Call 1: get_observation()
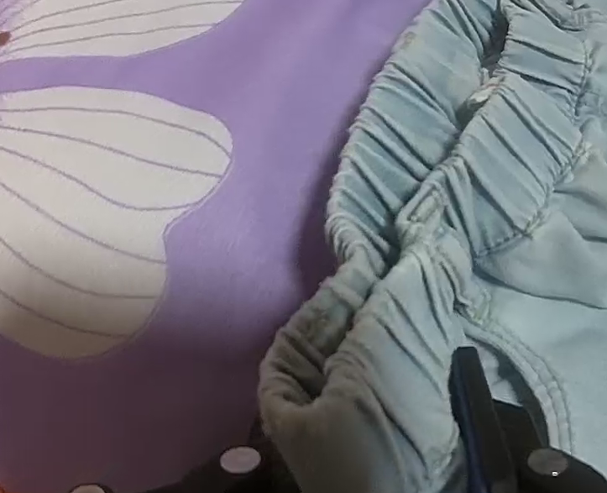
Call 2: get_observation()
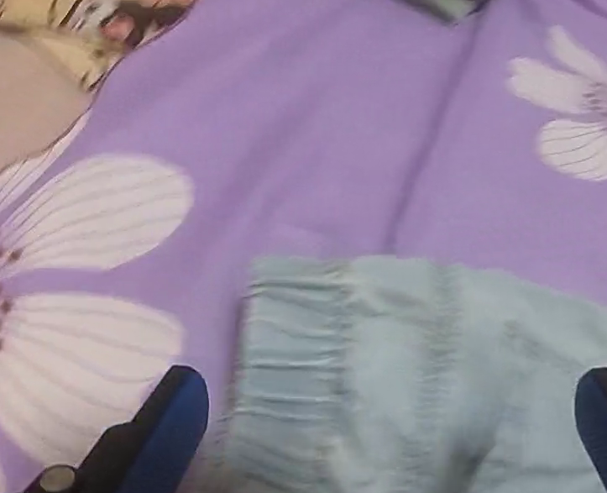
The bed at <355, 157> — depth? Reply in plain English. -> Roughly 10.3 inches from the viewpoint.
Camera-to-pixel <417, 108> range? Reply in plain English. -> I'd estimate 11.6 inches.
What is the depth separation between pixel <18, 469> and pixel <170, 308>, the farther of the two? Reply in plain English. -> Looks like 1.7 inches.
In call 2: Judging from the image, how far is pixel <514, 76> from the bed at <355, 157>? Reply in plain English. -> My estimate is 6.8 inches.
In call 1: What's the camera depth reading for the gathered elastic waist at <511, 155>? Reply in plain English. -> Around 4.8 inches.
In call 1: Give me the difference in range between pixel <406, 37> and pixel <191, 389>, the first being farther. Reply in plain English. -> 1.2 inches.
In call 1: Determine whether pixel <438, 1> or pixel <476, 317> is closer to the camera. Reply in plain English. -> The closer one is pixel <476, 317>.
